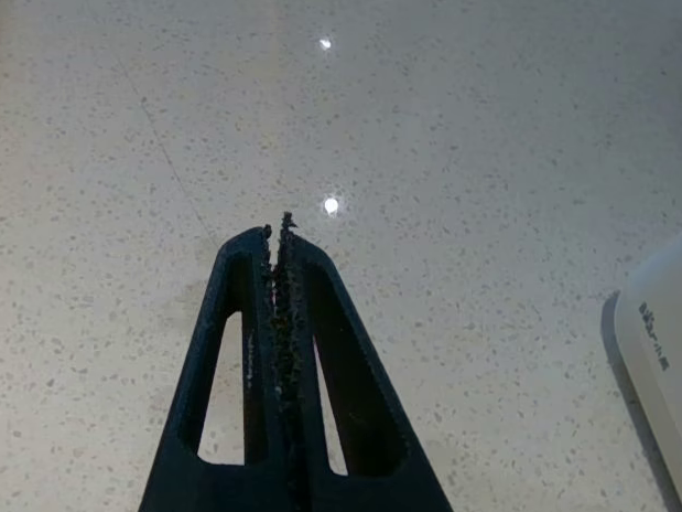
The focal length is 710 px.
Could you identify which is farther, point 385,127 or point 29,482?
point 385,127

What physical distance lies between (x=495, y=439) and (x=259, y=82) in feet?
0.877

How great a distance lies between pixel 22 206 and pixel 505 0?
38.6 cm

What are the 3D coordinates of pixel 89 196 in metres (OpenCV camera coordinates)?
(-0.149, -0.035, 0.402)

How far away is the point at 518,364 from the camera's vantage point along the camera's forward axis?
1.330ft

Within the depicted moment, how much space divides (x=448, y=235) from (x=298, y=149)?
106 mm

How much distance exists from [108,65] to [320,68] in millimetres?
143

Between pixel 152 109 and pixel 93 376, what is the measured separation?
18.7cm

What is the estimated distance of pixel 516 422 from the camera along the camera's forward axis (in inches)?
15.24

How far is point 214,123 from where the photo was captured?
1.479 ft

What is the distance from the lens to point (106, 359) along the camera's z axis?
352mm

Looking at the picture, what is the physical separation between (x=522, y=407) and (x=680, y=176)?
0.689 feet

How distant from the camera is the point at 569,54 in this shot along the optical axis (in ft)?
1.795

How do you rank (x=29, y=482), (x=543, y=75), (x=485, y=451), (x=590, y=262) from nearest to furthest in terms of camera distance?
(x=29, y=482) < (x=485, y=451) < (x=590, y=262) < (x=543, y=75)

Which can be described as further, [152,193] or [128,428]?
[152,193]

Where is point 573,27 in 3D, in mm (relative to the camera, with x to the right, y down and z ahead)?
(164, -166, 564)

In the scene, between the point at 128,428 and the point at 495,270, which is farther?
the point at 495,270

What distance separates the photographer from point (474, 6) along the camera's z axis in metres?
0.557

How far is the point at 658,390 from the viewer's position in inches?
14.94

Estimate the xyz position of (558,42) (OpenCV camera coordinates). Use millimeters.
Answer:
(150, -152, 552)

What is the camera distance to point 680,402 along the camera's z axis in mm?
368

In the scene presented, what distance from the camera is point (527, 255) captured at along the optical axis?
0.446 meters

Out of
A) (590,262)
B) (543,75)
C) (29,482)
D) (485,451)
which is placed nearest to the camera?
(29,482)
